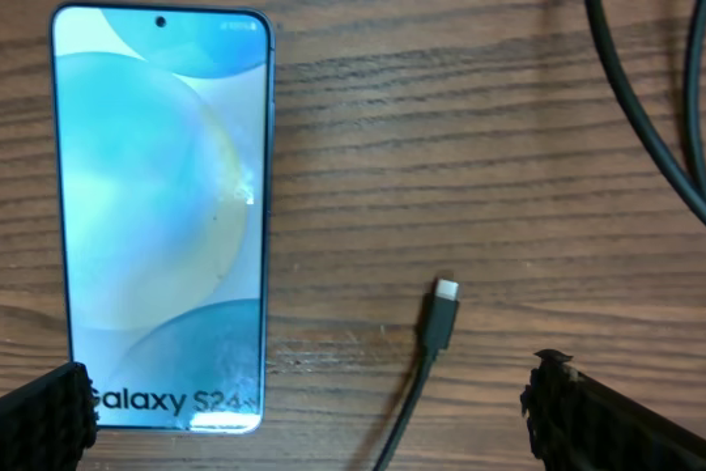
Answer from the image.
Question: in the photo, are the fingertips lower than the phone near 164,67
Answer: Yes.

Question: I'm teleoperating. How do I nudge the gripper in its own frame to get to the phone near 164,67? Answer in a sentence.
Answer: In gripper coordinates, the offset from the fingertips to the phone near 164,67 is 4.4 cm to the left, 6.1 cm up and 8.2 cm forward.

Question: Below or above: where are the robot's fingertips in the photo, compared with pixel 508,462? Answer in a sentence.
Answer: In the photo, the robot's fingertips are above pixel 508,462.

